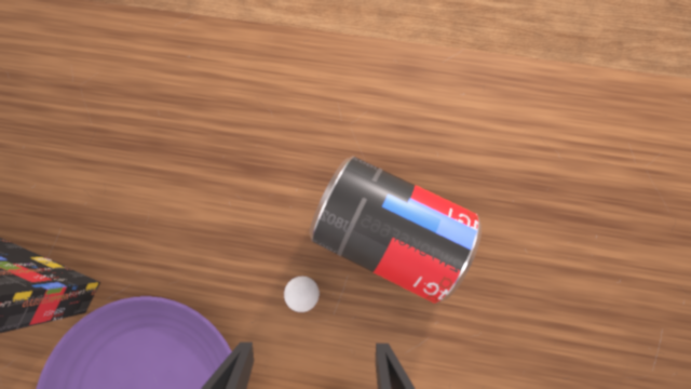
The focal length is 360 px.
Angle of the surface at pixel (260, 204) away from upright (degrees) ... 90°
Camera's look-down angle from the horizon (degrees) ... 81°
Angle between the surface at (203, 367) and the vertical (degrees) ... 89°
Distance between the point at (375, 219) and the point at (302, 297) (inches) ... 4 inches
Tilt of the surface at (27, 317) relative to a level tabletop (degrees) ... 90°
